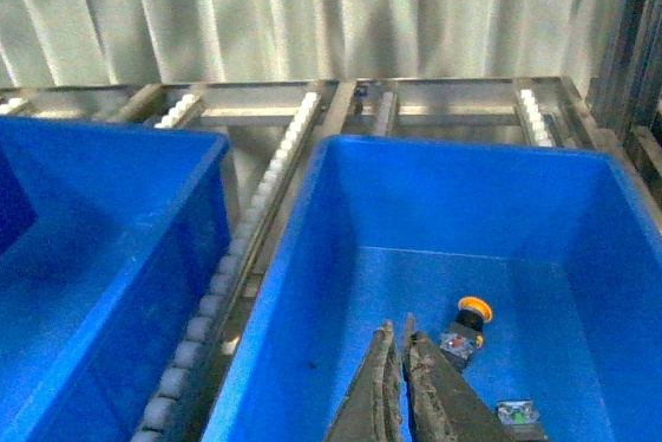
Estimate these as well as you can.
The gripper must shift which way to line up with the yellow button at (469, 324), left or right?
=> Right.
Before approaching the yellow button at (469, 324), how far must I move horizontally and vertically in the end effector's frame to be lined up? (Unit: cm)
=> Right 11.2cm / down 27.3cm.
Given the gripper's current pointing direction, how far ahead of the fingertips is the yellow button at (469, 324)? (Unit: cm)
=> 33.1cm.
